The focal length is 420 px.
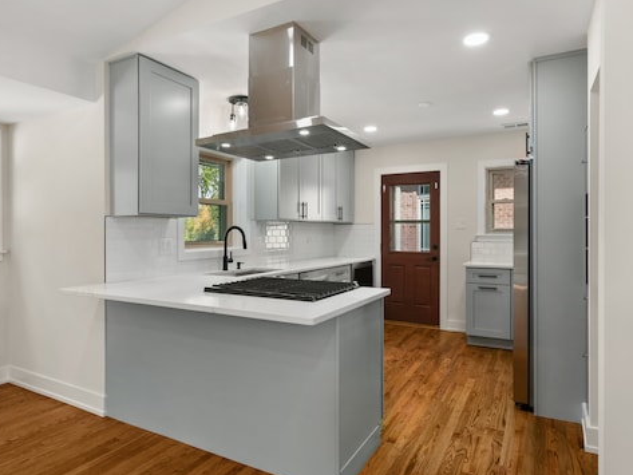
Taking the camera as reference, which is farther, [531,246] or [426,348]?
[426,348]

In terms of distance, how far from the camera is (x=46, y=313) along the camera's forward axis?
125 inches

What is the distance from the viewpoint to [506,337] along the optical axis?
425cm

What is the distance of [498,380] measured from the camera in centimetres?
339

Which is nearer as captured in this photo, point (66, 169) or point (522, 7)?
point (522, 7)

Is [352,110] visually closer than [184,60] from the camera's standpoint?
No

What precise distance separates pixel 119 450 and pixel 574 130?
327 centimetres

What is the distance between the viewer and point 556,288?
2625 mm

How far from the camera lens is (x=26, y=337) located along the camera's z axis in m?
3.32

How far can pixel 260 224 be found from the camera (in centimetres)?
442

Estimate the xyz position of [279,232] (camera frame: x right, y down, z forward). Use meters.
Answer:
(-0.42, -0.06, 4.70)

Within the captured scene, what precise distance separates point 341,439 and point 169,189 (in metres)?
1.95

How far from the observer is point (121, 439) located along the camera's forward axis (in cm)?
247

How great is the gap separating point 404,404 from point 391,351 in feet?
4.40

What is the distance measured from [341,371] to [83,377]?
203 cm

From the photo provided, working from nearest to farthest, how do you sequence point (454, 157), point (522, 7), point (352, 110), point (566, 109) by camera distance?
point (522, 7)
point (566, 109)
point (352, 110)
point (454, 157)

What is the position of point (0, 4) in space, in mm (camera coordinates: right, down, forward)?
(-1734, -1279, 2330)

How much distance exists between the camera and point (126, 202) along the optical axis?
272 cm

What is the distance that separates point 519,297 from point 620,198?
1.57m

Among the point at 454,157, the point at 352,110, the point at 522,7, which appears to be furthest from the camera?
the point at 454,157

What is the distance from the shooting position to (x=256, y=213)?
4.27 meters

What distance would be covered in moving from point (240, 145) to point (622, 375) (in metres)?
2.19

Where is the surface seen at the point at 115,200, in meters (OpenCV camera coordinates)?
(-1.33, -0.25, 2.79)
